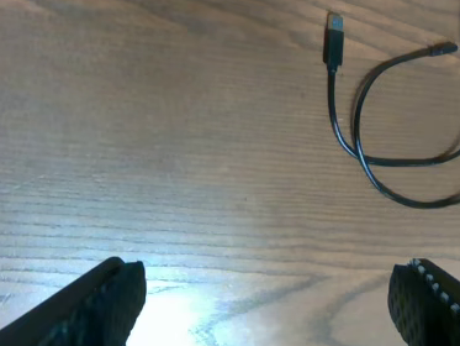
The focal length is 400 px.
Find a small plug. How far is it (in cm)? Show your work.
Location: (333, 33)
Edges: (331, 72), (335, 14)
Size in pixels = √((335 − 331)² + (72 − 14)²) = 58 px
True size ≈ 4.7 cm
Depth = focal length × true size ÷ size in pixels = 400 × 4.7 ÷ 58 = 32.4 cm
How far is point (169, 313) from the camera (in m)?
0.284
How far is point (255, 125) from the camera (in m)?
0.303
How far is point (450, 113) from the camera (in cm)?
36.3
